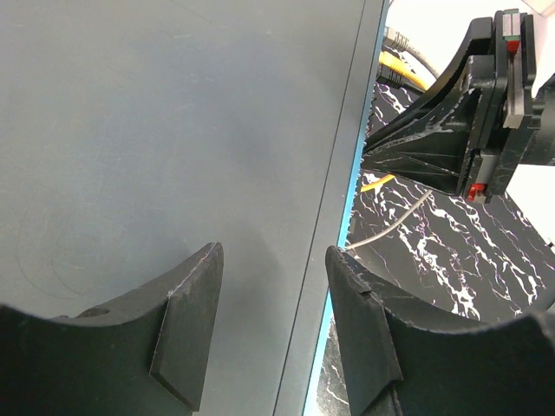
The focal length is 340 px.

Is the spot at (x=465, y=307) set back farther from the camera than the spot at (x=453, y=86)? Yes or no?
Yes
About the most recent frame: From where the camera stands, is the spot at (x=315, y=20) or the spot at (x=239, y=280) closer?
The spot at (x=239, y=280), I think.
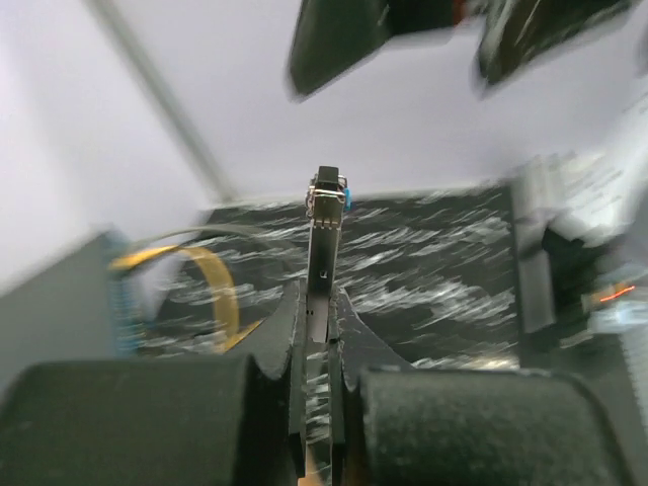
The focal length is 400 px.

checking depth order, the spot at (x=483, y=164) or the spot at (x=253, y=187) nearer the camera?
The spot at (x=483, y=164) is nearer.
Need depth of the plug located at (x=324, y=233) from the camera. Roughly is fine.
Looks like 12 centimeters.
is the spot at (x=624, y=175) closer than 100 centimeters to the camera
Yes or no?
Yes
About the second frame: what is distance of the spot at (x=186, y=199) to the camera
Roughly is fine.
Close to 96 centimeters.
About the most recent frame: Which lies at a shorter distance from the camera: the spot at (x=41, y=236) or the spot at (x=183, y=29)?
The spot at (x=41, y=236) is the nearer one.
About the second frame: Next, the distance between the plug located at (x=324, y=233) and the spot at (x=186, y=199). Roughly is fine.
The distance is about 91 centimeters.
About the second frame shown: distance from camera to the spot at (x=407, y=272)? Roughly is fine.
Approximately 71 centimeters.
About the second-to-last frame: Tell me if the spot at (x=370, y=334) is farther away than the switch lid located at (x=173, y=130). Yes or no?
No
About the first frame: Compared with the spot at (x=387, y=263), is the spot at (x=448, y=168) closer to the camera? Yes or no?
Yes
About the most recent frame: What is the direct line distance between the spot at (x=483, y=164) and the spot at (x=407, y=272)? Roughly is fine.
It comes to 31 centimeters.
